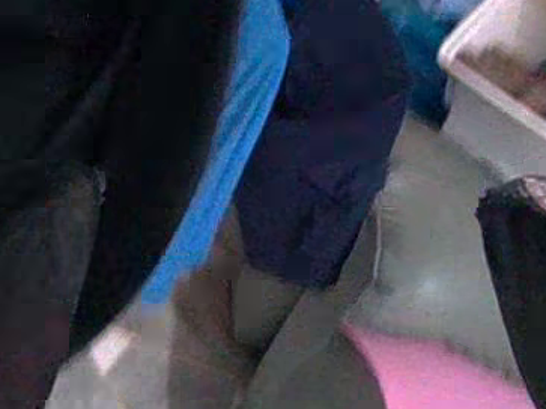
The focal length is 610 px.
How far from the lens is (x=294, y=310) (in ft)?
3.059

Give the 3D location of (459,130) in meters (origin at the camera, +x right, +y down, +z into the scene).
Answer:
(0.304, -0.123, 1.008)

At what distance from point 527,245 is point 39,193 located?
7.0cm

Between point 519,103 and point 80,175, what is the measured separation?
91.5cm

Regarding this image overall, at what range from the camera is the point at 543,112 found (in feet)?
2.942

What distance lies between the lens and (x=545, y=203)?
88mm

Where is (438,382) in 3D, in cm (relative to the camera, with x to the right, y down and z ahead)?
(17.8, 19.2, 67.6)

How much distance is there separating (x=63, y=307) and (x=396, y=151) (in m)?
0.800

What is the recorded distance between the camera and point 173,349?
3.708ft

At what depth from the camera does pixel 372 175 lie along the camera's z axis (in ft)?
2.498

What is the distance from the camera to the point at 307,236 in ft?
2.639

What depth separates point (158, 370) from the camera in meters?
1.078

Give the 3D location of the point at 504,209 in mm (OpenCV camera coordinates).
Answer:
(37, 1, 98)

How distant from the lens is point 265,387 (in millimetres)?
931

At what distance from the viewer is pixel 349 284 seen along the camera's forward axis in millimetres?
781
